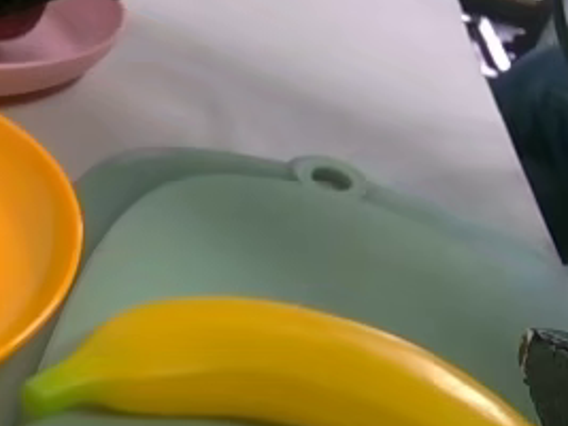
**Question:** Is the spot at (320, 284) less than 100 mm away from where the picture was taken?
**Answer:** no

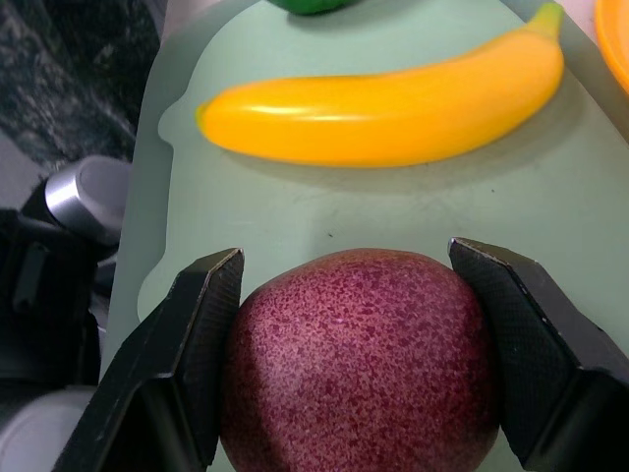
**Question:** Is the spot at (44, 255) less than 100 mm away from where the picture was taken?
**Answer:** no

